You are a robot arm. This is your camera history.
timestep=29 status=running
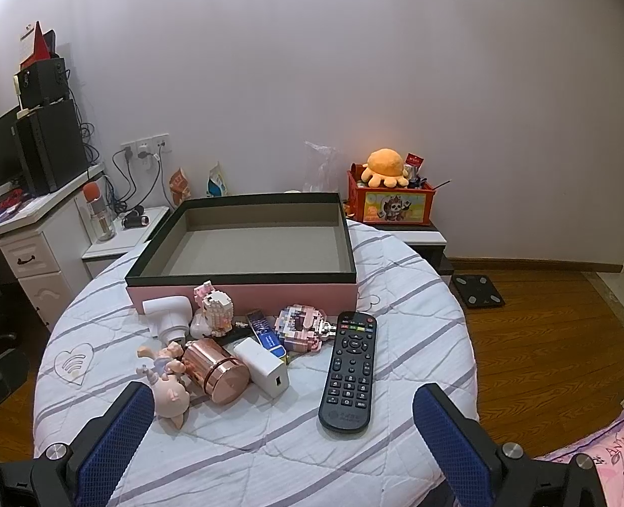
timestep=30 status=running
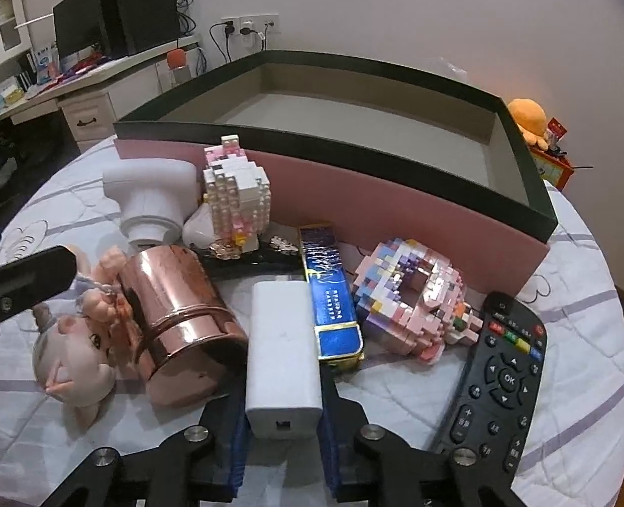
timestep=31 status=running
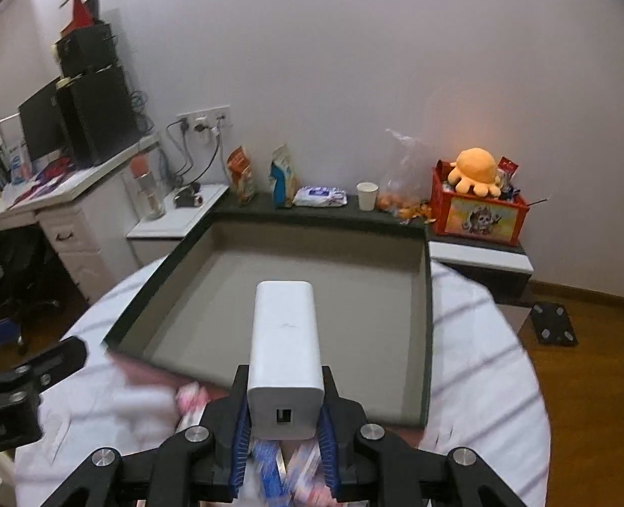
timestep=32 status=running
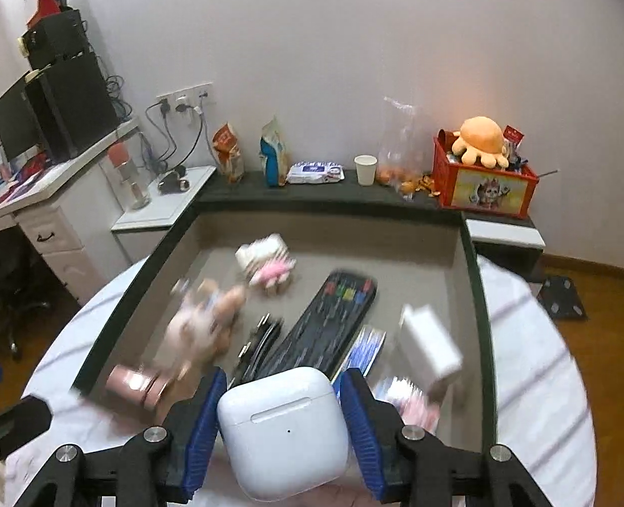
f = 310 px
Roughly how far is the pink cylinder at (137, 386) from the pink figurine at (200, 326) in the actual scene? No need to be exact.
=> 6 centimetres
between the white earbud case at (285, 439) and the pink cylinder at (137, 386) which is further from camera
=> The pink cylinder
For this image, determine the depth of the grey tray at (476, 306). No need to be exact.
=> 20 centimetres
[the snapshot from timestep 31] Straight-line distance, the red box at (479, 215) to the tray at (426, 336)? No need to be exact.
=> 84 centimetres
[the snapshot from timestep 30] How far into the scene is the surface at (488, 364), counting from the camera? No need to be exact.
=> 11 centimetres
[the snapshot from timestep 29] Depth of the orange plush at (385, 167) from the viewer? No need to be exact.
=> 115 centimetres
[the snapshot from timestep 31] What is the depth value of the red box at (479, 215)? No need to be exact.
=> 91 centimetres
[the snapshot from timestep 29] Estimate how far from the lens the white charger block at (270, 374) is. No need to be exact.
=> 25 centimetres
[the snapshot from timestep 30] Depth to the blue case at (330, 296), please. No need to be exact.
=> 14 centimetres
